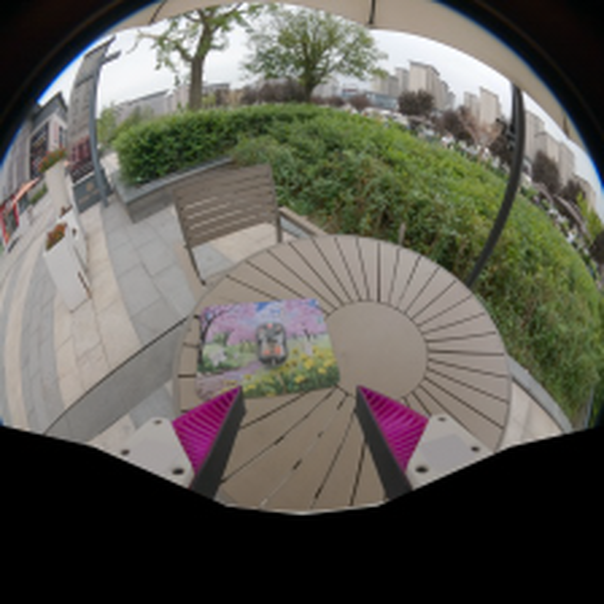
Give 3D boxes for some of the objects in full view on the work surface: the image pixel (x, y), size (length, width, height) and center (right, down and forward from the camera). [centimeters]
colorful floral placemat: [265, 349]; [27.2, 21.5, 2.5]; [-7.7, 8.0, 45.8] cm

